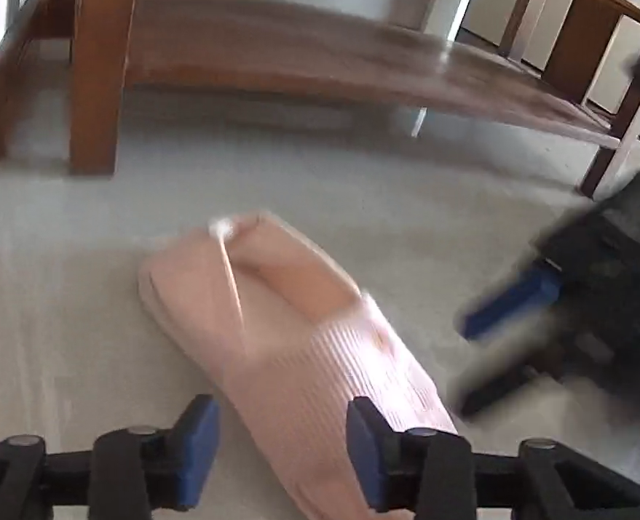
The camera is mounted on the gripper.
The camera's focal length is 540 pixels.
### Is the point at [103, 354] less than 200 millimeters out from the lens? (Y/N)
N.

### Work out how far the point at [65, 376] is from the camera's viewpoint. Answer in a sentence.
I'd say 258 millimeters.

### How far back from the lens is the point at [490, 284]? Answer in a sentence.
Its depth is about 437 millimeters.

